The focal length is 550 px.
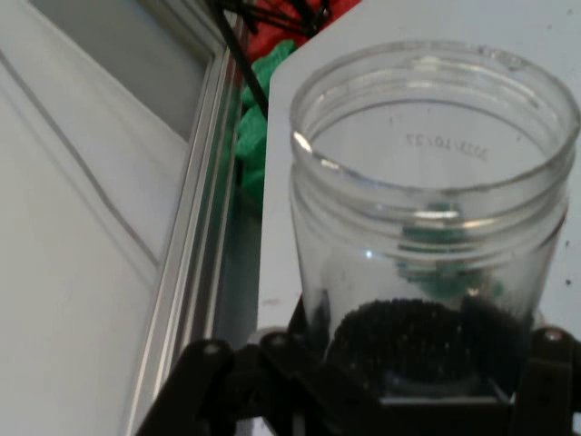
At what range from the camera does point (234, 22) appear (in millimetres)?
1094

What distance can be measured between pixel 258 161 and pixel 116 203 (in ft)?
0.713

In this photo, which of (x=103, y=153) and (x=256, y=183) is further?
(x=256, y=183)

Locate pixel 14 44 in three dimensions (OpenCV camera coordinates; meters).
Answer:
(-0.344, -0.215, 0.690)

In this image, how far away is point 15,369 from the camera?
51.7 cm

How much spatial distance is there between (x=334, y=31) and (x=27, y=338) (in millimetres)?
512

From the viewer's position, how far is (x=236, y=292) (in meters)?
0.819

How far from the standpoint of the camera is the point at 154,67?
0.924m

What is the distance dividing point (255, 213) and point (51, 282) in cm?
43.2

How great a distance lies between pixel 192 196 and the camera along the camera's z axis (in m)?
0.746

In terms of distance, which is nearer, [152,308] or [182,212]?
[152,308]

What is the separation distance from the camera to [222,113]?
890 mm

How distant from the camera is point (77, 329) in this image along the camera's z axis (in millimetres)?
587

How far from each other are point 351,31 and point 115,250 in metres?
0.399

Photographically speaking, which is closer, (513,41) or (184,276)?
(513,41)

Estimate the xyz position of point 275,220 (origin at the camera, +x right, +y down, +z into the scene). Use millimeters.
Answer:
(-15, 3, 551)

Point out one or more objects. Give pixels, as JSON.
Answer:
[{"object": "glass jar", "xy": [426, 219]}]

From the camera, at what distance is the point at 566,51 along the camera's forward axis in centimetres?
42.3
